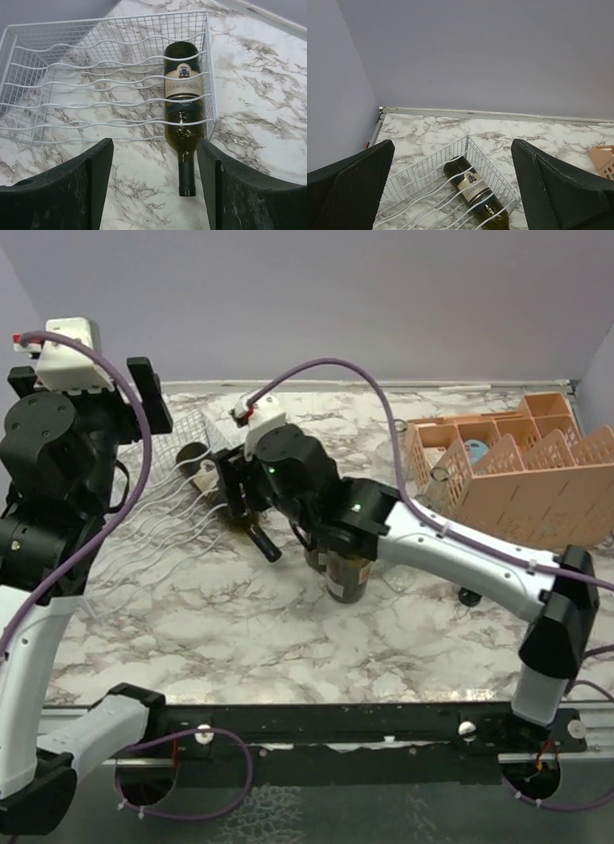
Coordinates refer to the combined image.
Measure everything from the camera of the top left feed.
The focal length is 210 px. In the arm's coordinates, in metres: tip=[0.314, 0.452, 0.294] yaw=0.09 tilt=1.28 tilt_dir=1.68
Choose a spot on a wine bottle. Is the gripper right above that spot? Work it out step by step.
Wine bottle: pixel (182, 95)
Going straight down, the gripper lands at: (173, 182)
Offset right in the image ≈ 0.023 m
Offset up in the image ≈ 0.140 m
Image right, in the arm's axes = (cos(yaw), sin(yaw)) = (cos(0.09), sin(0.09)) = (0.996, 0.090)
Image up, in the arm's axes = (-sin(yaw), cos(yaw)) = (-0.090, 0.996)
Move = offset right × image right + offset up × image up = 0.023 × (0.996, 0.090) + 0.140 × (-0.090, 0.996) = (0.010, 0.142) m
Goal = tip + move = (0.314, 0.452) + (0.010, 0.142) = (0.324, 0.594) m
Length of the move = √(0.010² + 0.142²) = 0.142 m
Lined up (within 0.02 m)? 0.142 ≥ 0.02, so no
